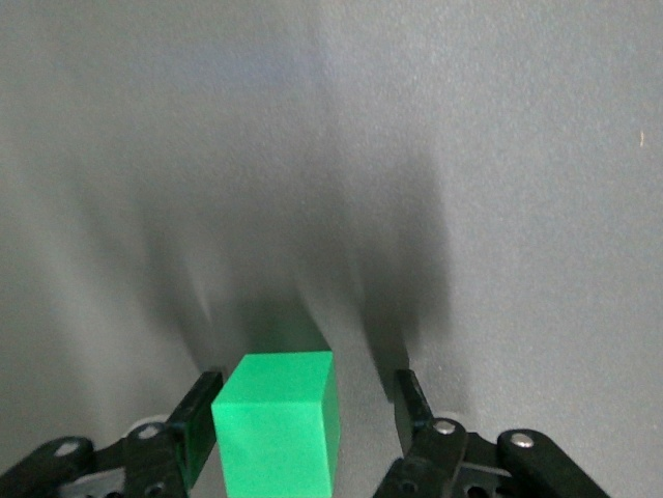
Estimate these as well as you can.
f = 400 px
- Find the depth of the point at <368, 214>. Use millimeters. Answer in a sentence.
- I'd say 140 millimetres.
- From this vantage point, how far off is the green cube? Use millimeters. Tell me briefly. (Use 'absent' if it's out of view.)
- About 119 millimetres.
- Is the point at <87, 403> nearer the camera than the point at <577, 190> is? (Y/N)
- N.
